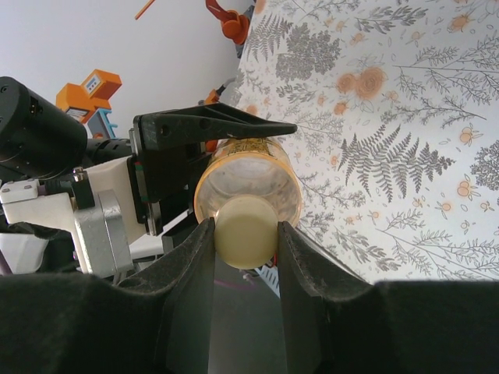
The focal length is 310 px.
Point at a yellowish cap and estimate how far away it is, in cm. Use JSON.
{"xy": [245, 234], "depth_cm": 14.2}
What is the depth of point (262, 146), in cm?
18.7
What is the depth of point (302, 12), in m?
0.556
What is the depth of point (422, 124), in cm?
37.5
